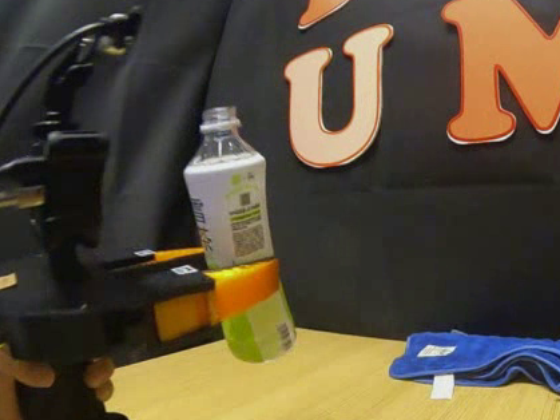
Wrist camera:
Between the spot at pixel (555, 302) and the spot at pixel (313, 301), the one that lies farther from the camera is the spot at pixel (313, 301).
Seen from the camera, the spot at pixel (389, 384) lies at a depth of 0.518m.
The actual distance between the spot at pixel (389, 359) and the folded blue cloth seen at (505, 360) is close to 0.216m.
